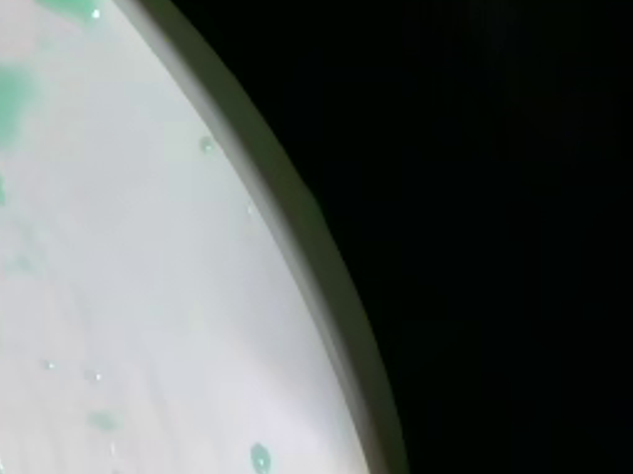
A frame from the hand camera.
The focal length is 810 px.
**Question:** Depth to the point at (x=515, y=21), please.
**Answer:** 87 millimeters

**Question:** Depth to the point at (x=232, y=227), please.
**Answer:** 105 millimeters

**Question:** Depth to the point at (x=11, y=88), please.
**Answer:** 118 millimeters

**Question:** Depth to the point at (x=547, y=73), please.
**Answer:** 86 millimeters

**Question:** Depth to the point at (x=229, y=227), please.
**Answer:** 105 millimeters

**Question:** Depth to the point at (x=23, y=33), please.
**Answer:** 115 millimeters

